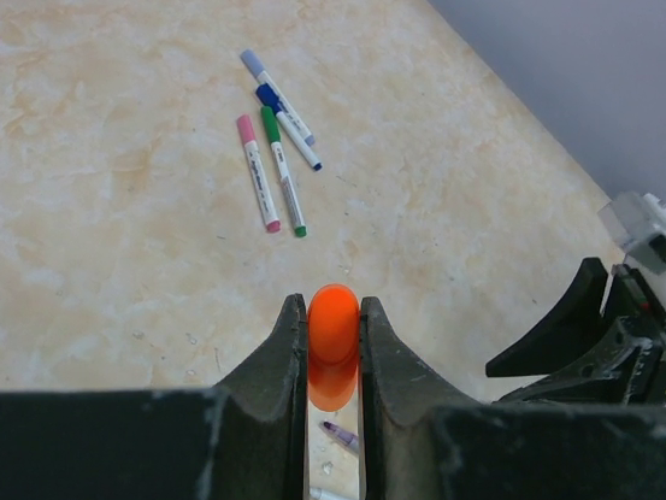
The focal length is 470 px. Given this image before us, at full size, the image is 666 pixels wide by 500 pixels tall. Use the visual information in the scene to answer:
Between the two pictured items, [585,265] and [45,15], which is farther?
[45,15]

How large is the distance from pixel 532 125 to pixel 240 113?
45.2 cm

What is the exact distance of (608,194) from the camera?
76.1 cm

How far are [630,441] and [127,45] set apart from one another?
1.671 feet

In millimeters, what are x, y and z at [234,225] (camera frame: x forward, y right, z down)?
(416, -87, -21)

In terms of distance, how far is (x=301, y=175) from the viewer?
470mm

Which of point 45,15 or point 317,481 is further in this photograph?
point 45,15

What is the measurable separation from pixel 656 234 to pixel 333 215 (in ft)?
0.916

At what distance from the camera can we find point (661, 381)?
0.286 m

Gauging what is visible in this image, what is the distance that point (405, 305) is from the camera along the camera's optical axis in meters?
0.462

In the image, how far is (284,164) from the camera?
1.494ft

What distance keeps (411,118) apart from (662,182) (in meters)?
0.428

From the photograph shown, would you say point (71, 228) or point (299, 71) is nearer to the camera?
point (71, 228)

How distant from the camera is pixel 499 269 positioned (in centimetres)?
53.9

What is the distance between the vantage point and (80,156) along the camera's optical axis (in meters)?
0.382

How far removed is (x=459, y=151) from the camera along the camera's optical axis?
1.951ft

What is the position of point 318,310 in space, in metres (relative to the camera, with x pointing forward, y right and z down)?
(0.129, -0.004, 0.016)
